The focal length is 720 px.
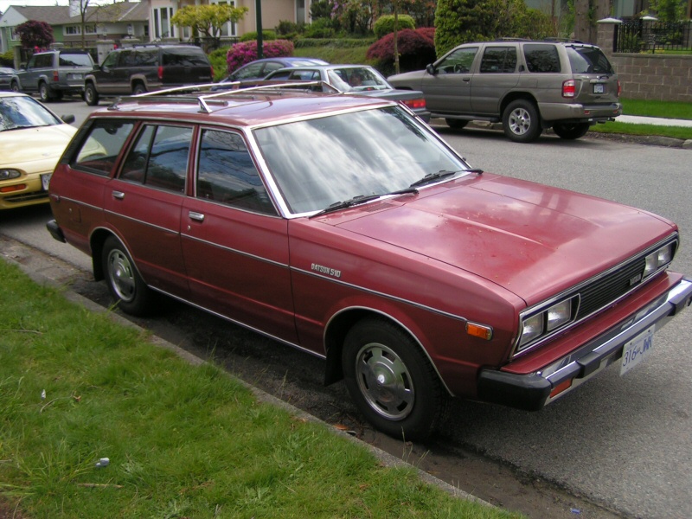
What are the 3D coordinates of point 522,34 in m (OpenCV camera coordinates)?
(5.29, -6.74, 21.52)

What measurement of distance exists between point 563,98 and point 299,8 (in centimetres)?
3438

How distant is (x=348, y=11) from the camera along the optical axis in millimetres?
33500

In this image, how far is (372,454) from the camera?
3.43m

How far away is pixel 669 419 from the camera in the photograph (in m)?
3.96

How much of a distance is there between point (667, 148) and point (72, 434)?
1192 centimetres

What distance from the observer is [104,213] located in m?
5.58

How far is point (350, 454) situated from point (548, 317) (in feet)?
3.72

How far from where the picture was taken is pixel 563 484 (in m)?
3.46

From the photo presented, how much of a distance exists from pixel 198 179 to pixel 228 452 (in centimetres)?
204

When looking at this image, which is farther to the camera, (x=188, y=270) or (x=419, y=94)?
(x=419, y=94)

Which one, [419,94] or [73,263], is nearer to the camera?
[73,263]

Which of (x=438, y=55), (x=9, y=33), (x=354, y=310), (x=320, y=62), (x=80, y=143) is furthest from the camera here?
(x=9, y=33)

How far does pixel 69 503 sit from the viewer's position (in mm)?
3109

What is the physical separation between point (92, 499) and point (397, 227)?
6.53 ft

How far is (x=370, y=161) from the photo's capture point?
4.64 metres

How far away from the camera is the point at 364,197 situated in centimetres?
432

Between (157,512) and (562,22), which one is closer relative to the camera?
(157,512)

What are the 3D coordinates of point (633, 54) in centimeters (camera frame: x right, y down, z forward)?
(734, -522, 1838)

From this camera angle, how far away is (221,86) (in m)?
6.84

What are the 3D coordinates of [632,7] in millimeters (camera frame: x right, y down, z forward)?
(14319, -12591, 35938)

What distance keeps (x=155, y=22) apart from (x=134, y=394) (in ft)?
174

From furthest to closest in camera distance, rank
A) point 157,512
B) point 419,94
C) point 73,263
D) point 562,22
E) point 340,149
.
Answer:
point 562,22 > point 419,94 > point 73,263 > point 340,149 > point 157,512
